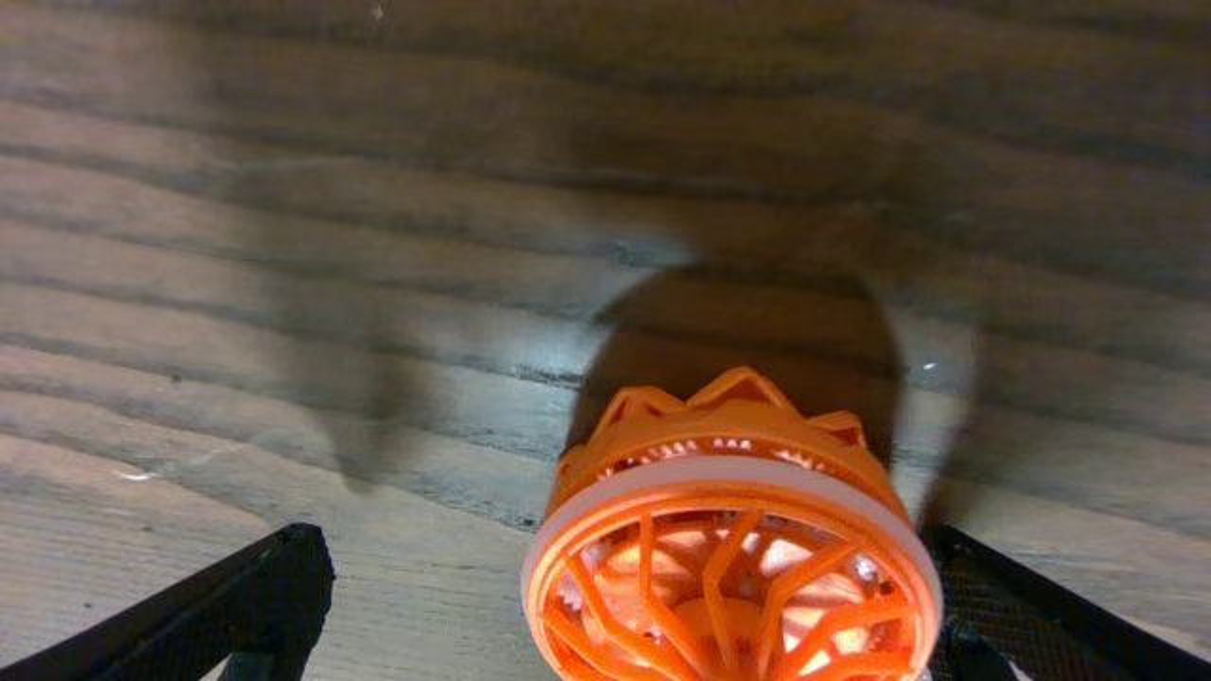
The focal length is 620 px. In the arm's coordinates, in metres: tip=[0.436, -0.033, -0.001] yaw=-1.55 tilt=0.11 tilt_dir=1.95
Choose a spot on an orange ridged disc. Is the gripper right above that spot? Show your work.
Orange ridged disc: pixel (729, 564)
Where the gripper would land: (604, 559)
Error right in the picture ~ 0.015 m
Error up in the picture ~ 0.019 m
Picture right, in the arm's axes = (cos(yaw), sin(yaw)) = (cos(-1.55), sin(-1.55)) = (0.021, -1.000)
Picture up, in the arm's axes = (-sin(yaw), cos(yaw)) = (1.000, 0.021)
Move = error right * picture right + error up * picture up = 0.015 * (0.021, -1.000) + 0.019 * (1.000, 0.021) = (0.019, -0.015) m
New position = tip + move = (0.436, -0.033) + (0.019, -0.015) = (0.455, -0.048) m
Distance to move = sqrt(0.019**2 + (-0.015)**2) = 0.024 m
Lined up (within 0.02 m)? 0.024 >= 0.02, so no
